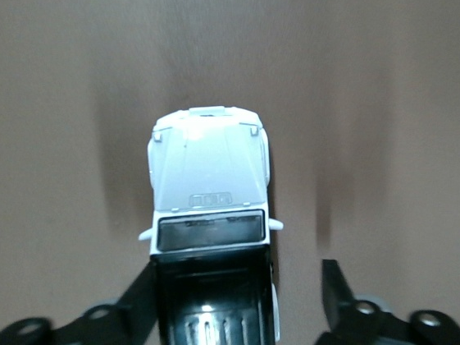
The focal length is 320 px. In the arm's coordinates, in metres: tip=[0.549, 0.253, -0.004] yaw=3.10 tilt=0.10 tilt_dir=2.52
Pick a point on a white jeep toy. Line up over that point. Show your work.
White jeep toy: pixel (209, 189)
Spot straight below the gripper: (244, 271)
Gap right in the picture ≈ -0.013 m
Gap up in the picture ≈ 0.049 m
Picture right, in the arm's axes = (cos(yaw), sin(yaw)) = (cos(3.10), sin(3.10)) = (-0.999, 0.042)
Picture up, in the arm's axes = (-sin(yaw), cos(yaw)) = (-0.042, -0.999)
Move = gap right * picture right + gap up * picture up = -0.013 * (-0.999, 0.042) + 0.049 * (-0.042, -0.999) = (0.011, -0.049) m
Goal = tip + move = (0.549, 0.253) + (0.011, -0.049) = (0.560, 0.204) m
Length of the move = sqrt(0.011^2 + (-0.049)^2) = 0.050 m
Lined up before the move (within 0.02 m)? 0.050 >= 0.02, so no
